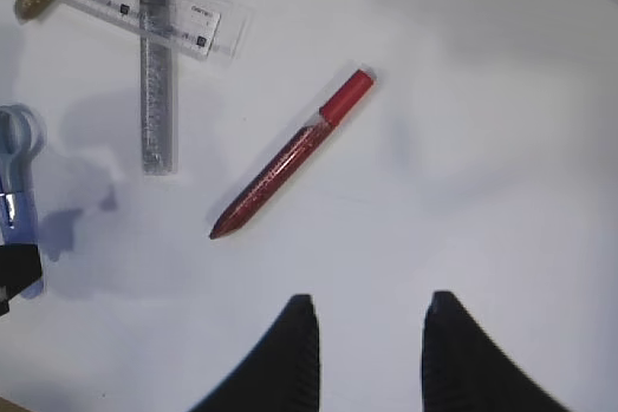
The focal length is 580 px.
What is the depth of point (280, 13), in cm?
33.0
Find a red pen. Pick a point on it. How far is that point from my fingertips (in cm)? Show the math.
Where the fingertips would meet: pixel (367, 308), depth ≈ 12.1 cm
Red pen: pixel (332, 112), depth ≈ 31.8 cm
Forward = object depth - fingertip depth = 31.8 - 12.1 = 19.7 cm
Right of the fingertips ≈ -2.1 cm
Down from the fingertips ≈ -6.7 cm
Total distance = √(forward² + right² + down²) = √(19.7² + (-2.1)² + (-6.7)²) = 20.9 cm
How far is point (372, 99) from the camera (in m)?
0.32
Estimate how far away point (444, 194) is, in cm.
32.0
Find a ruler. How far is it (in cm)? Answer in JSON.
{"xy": [209, 24], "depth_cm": 32.6}
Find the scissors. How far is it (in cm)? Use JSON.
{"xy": [18, 133], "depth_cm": 37.0}
